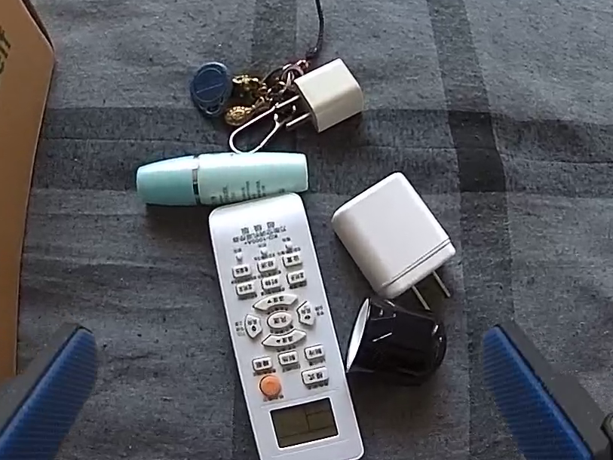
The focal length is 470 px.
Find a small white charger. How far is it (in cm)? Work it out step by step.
Pixel: (386, 226)
Opposite edges: (363, 272), (437, 221)
Apparent span = sqrt((437 - 363)^2 + (272 - 221)^2) = 90 px
Physical span: about 4.4 cm
Depth = focal length * physical span / apparent span = 470 * 4.4 / 90 = 23.0 cm
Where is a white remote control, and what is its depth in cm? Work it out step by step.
Pixel: (282, 331)
Opposite edges: (234, 346), (332, 322)
Apparent span = sqrt((332 - 234)^2 + (346 - 322)^2) = 101 px
Physical span: about 4.6 cm
Depth = focal length * physical span / apparent span = 470 * 4.6 / 101 = 21.4 cm
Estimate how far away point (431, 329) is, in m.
0.193
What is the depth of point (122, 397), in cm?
20.3
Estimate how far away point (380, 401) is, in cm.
20.5
